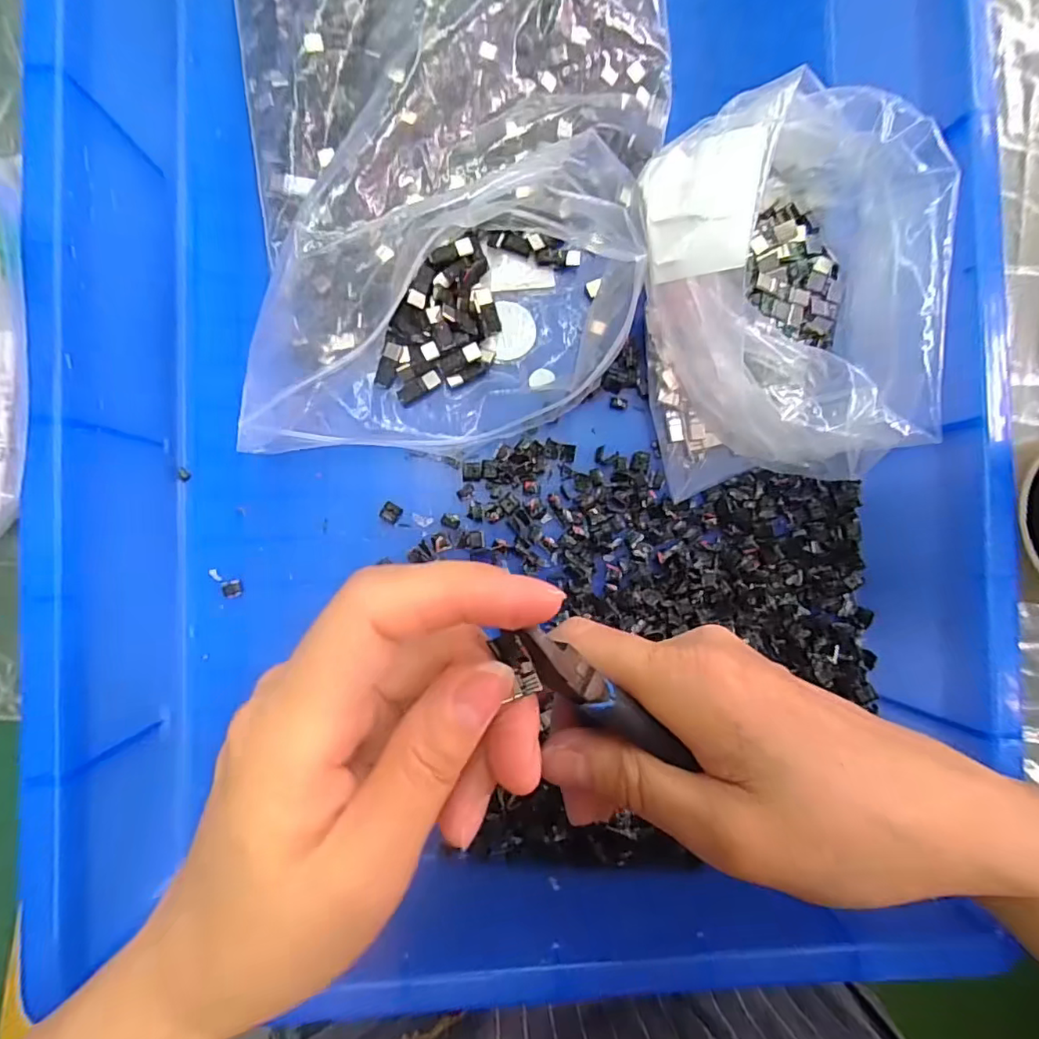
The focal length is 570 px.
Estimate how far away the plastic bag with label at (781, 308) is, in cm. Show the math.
Edges: (801, 67), (801, 476)
Real size ≈ 17.6 cm
Apparent size = 476 - 67 = 409 px
Distance from the camera = focal length * real size / apparent size = 570 * 17.6 / 409 = 24.5 cm
